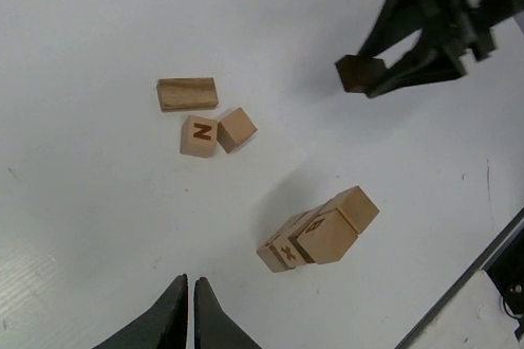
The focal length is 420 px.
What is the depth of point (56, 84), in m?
0.397
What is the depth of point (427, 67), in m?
0.328
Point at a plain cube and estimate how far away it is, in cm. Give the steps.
Pixel: (237, 128)
Endpoints: (219, 140), (249, 119)
Span in the image = √((249 - 219)² + (140 - 119)²) = 37 px
Real span ≈ 3.7 cm
Depth = focal length × real span / span in the image = 420 × 3.7 / 37 = 42.0 cm
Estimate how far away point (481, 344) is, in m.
0.503
